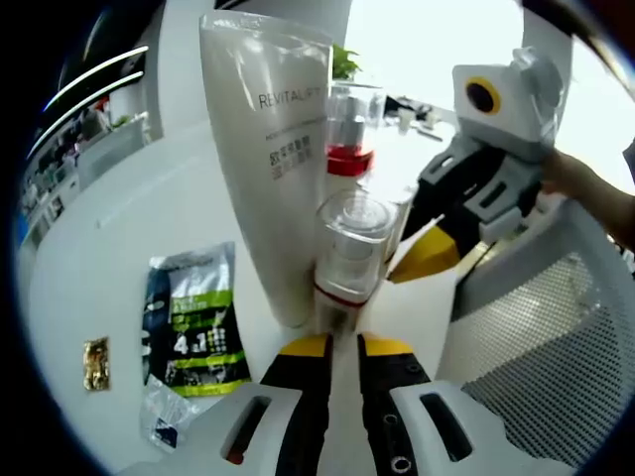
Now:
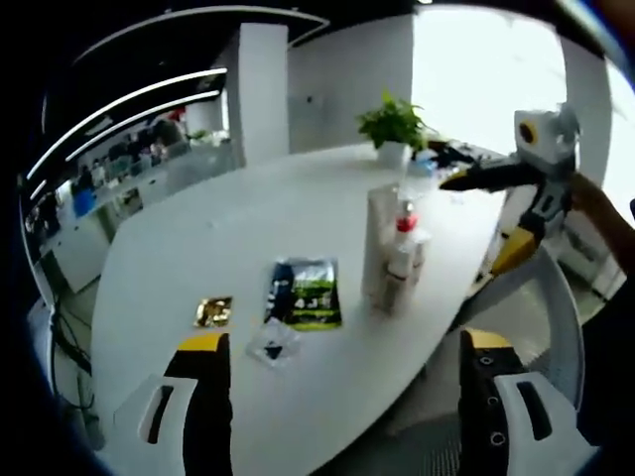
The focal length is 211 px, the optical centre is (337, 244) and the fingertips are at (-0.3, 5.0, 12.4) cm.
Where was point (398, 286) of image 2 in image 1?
[348, 316]
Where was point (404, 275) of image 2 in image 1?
[356, 297]
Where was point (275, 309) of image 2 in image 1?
[153, 357]
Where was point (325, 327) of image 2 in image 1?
[228, 389]
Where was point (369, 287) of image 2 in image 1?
[284, 312]
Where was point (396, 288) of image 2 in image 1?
[346, 319]
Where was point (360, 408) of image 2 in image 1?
out of view
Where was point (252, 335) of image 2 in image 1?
[140, 405]
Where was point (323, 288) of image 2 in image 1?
[214, 307]
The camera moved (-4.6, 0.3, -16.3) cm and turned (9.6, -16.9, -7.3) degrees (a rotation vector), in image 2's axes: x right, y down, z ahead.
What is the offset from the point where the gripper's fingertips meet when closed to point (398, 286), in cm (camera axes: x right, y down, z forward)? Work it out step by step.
Same point in image 1: (348, 316)
Lens distortion: small
Without the rotation = (348, 316) rotated by (-9.6, 16.9, 7.3) degrees = (403, 369)
Parallax in y = 369 − 286 = 83 px
Pixels from centre = 369 − 244 = 125 px
Depth = (focal length × move down − pixels from centre × move ahead) ÷ parallax = (211 × 0.3 − 125 × (-16.3)) ÷ 83 = (63.3 − (-2037.5)) ÷ 83 = 2100.8 ÷ 83 = 25.3 cm
Right of the camera ≈ 7.6 cm
Down from the camera ≈ 5.2 cm
From the fingertips = (right, down, depth) − fingertips = (7.6, 5.2, 25.3) − (-0.3, 5.0, 12.4) = (7.9, 0.2, 12.9) cm
Would the fingertips close on that exact spot? no
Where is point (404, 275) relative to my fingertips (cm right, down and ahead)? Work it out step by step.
Same point in image 1: (356, 297)
Lens distortion: small
Without the rotation = (356, 297) rotated by (-9.6, 16.9, 7.3) degrees = (415, 349)
Parallax in y = 349 − 275 = 74 px
Pixels from centre = 349 − 244 = 105 px
Depth = (focal length × move down − pixels from centre × move ahead) ÷ parallax = (211 × 0.3 − 105 × (-16.3)) ÷ 74 = (63.3 − (-1711.5)) ÷ 74 = 1774.8 ÷ 74 = 24.0 cm
Right of the camera ≈ 7.8 cm
Down from the camera ≈ 3.7 cm
From the fingertips = (right, down, depth) − fingertips = (7.8, 3.7, 24.0) − (-0.3, 5.0, 12.4) = (8.1, -1.3, 11.6) cm
Would the fingertips close on that exact spot? no
